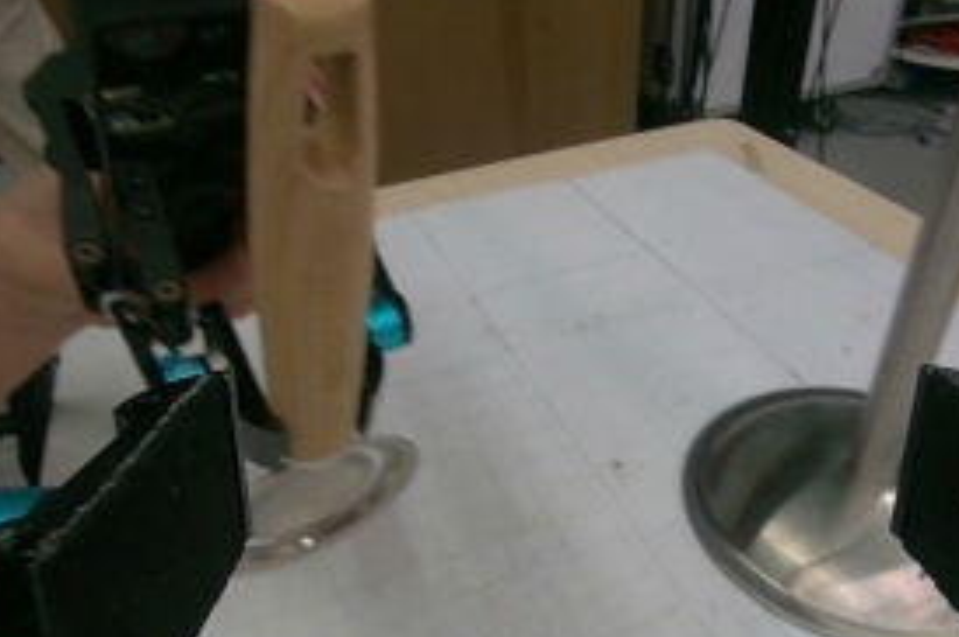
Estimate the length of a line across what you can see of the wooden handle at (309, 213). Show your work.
Physical size ≈ 2.1 cm
Edges: (250, 213), (372, 213)
Size in pixels = 372 − 250 = 122 px
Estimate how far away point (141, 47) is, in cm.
20.1
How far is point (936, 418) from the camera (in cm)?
8.7
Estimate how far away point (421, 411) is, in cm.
39.0
